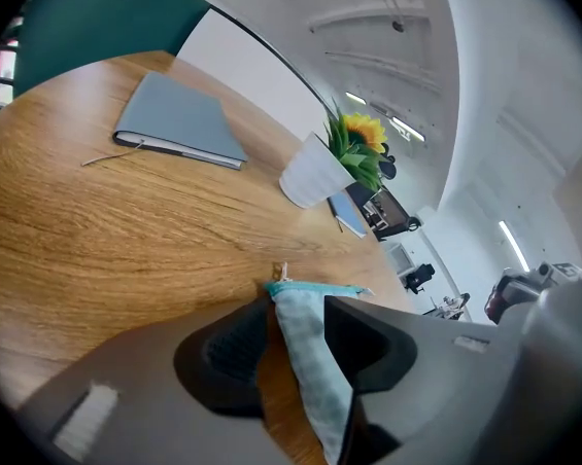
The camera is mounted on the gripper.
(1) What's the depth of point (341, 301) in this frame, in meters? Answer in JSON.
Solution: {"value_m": 0.087}
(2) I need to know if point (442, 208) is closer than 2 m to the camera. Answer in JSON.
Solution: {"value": false}
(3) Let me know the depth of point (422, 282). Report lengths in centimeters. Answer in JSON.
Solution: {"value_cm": 319.4}
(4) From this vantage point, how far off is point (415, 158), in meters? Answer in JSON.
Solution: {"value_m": 3.798}
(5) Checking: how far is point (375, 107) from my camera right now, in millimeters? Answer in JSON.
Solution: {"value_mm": 3947}
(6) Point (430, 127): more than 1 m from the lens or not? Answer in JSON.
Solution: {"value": true}
